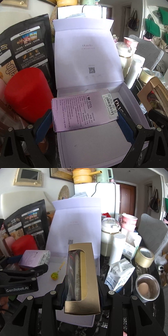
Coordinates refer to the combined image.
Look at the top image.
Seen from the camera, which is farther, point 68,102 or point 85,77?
point 85,77

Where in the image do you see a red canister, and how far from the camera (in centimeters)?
(27, 93), 10.5 centimeters

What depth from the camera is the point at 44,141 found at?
0.465ft

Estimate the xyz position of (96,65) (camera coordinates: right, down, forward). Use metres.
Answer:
(0.038, -0.057, 0.243)

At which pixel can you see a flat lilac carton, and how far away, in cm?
[83, 111], 10.2 cm

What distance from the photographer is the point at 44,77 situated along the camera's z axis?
0.148m

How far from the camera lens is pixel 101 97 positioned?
0.114 m

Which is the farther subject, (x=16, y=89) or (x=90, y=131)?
(x=90, y=131)

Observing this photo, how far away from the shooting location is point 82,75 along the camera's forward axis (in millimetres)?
236

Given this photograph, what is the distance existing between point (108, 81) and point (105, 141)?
18.0 centimetres

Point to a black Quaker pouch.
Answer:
[17, 51]

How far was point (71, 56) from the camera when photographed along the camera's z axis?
238 millimetres

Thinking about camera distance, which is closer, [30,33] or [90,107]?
[90,107]

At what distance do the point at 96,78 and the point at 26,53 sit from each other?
21.7 cm

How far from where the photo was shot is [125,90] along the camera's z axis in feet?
0.799

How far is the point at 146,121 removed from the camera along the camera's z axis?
0.145 metres

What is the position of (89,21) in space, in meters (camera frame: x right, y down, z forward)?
(0.020, -0.231, 0.227)

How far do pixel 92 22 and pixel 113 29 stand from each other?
3.400 m

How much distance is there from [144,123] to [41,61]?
0.333 m

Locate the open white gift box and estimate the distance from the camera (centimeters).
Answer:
[91,146], 15.7 centimeters

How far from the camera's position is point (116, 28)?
2.399m
